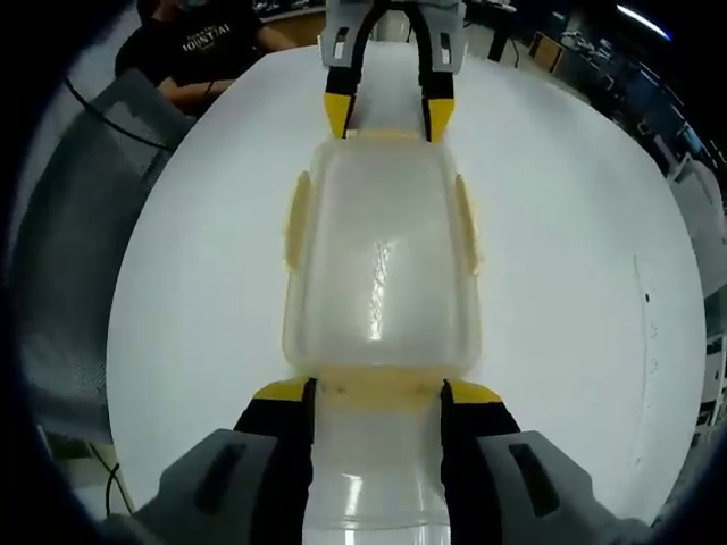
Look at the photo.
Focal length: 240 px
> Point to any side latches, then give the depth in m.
<298, 221>, 0.153 metres
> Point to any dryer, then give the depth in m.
This photo doesn't show any dryer.
